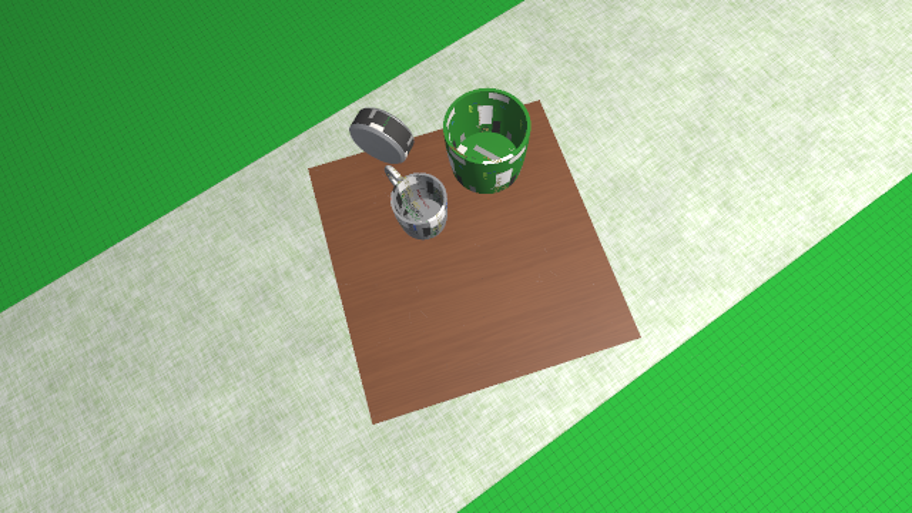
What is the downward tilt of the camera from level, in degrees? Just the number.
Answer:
71
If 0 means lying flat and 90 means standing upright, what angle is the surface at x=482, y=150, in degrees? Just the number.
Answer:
0
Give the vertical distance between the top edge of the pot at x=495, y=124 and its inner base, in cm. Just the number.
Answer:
9.0
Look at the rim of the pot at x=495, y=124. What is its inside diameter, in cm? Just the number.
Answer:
10.1
